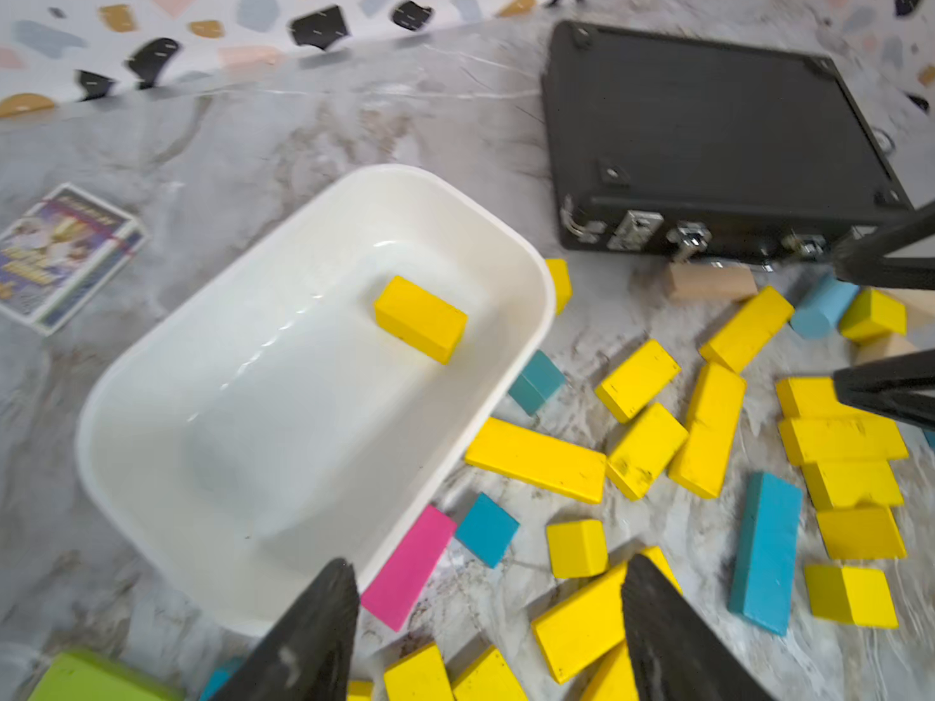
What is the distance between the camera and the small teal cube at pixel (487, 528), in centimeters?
Somewhere near 25.4 centimeters.

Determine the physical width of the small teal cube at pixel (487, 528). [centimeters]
Around 2.9 centimeters, I'd say.

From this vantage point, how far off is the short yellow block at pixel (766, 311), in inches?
Approximately 13.8 inches.

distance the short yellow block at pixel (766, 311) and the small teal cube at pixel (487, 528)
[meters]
They're about 0.277 meters apart.

